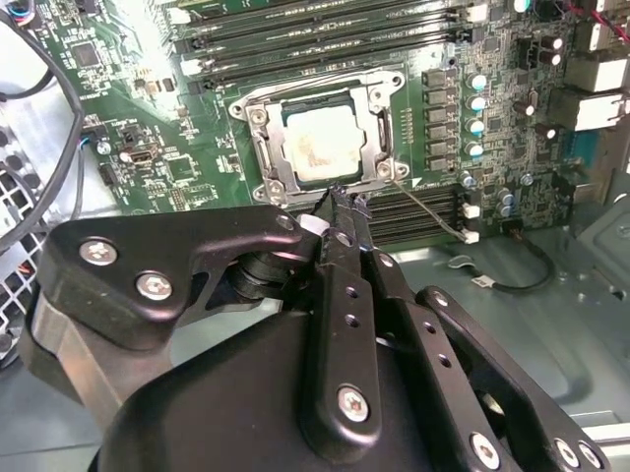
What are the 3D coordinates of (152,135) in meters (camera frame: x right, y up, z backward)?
(-0.098, 0.060, -0.237)

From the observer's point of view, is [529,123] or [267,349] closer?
[267,349]

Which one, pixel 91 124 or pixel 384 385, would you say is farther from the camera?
pixel 91 124

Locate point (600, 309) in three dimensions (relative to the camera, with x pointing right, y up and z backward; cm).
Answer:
(15.2, -4.0, -20.4)

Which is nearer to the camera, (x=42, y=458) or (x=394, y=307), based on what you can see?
(x=394, y=307)

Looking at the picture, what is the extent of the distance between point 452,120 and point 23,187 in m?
0.283

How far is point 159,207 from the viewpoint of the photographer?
0.263m

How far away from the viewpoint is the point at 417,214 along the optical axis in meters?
0.267

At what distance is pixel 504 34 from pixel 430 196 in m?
0.100

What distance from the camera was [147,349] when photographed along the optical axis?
0.069 m

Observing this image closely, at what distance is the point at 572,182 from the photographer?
9.32 inches

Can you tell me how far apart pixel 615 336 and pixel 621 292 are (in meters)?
0.022

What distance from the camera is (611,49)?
19.9 centimetres

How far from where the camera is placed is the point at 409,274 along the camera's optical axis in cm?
27.1

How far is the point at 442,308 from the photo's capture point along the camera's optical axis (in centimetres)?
11.2

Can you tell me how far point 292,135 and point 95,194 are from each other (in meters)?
0.149

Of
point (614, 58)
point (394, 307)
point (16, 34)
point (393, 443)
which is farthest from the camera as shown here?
point (16, 34)

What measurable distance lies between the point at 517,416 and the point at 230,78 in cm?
20.5

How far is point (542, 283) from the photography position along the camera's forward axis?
0.756 feet

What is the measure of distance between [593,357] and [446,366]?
0.490 ft

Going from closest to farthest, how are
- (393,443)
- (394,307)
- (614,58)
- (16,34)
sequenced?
(393,443) < (394,307) < (614,58) < (16,34)

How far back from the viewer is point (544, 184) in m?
0.258

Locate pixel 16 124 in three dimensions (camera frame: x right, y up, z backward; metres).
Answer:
(-0.188, 0.070, -0.244)
